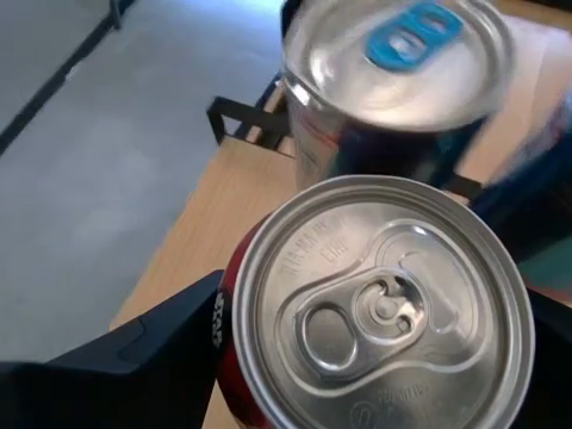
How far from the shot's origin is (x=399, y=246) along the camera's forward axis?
80 mm

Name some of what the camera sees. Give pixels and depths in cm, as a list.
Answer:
- red can (378, 311): 7.4 cm

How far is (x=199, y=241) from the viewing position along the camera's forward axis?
0.21 meters

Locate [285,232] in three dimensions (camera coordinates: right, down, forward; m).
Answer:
(0.000, 0.004, 0.081)

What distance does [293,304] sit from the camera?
7.6 centimetres

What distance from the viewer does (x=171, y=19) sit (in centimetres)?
177.5

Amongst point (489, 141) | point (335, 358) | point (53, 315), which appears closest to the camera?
point (335, 358)

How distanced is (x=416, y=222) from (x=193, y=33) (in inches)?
74.09

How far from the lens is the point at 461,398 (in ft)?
0.22

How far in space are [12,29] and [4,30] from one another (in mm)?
36

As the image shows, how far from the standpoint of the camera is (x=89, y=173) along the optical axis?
1.42 meters

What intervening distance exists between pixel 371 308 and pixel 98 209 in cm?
143.8

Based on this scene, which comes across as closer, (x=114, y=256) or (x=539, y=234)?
(x=539, y=234)

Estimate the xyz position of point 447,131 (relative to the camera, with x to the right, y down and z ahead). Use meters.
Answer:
(0.034, -0.017, 0.079)

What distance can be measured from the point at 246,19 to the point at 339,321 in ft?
6.27

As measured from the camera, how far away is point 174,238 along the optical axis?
21.5 centimetres

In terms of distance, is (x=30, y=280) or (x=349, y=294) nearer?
(x=349, y=294)

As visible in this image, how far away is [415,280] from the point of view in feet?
0.25
